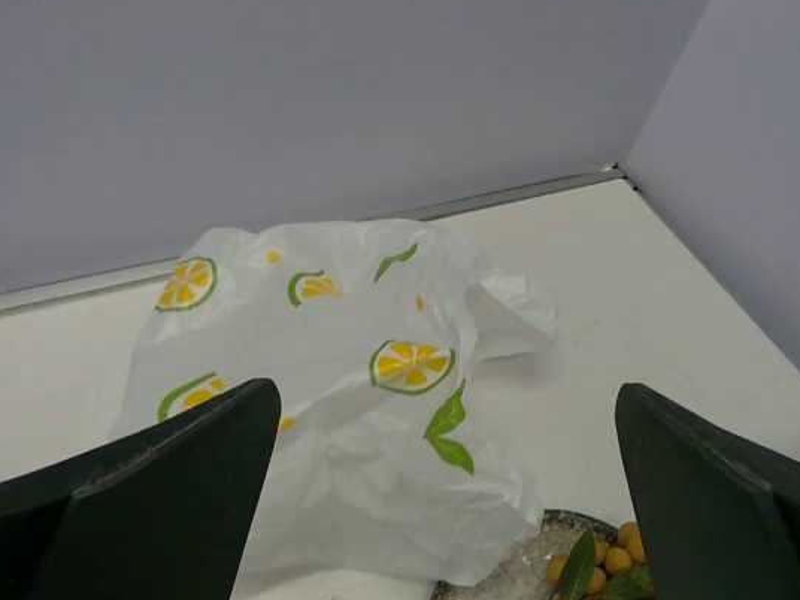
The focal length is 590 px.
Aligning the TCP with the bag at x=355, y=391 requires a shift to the left.
